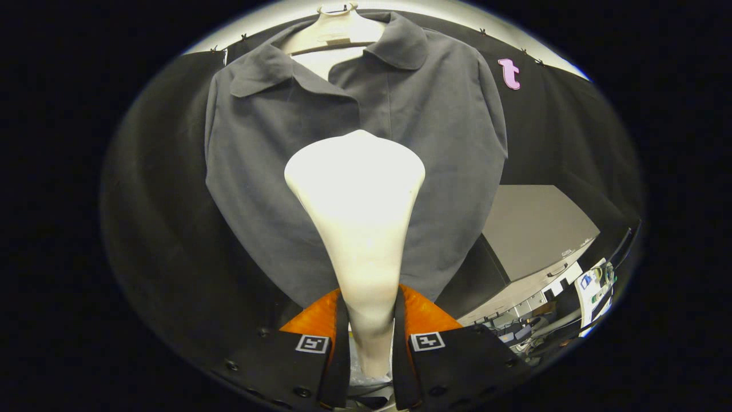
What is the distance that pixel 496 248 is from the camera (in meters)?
0.30

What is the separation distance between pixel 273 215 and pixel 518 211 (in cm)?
54.8

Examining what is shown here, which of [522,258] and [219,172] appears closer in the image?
[219,172]

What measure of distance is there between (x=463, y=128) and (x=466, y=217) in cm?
14.3

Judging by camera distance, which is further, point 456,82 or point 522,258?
point 522,258

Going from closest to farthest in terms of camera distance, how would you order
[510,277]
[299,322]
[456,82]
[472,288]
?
[299,322], [456,82], [510,277], [472,288]

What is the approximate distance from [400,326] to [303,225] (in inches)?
7.31

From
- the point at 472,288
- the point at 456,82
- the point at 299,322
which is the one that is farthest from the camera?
the point at 472,288

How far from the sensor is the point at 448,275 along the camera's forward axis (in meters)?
0.32

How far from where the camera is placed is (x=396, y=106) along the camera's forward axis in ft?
0.54

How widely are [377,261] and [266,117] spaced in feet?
0.64

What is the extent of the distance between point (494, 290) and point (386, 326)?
28.4 cm

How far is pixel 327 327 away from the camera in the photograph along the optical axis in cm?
7.8

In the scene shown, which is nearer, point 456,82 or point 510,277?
point 456,82

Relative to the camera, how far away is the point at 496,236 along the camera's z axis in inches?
12.68

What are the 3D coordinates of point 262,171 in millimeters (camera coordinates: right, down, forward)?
(-128, -50, 185)

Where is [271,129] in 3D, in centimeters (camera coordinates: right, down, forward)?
(-10.9, -9.9, 16.1)

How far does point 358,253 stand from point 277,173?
0.498 ft

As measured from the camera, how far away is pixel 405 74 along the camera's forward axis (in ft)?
0.47

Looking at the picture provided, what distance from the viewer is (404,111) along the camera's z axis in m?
0.17

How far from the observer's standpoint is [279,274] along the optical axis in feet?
0.92

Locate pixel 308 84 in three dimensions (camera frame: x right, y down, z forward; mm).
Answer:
(-63, -142, 134)

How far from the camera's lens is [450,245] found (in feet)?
0.89
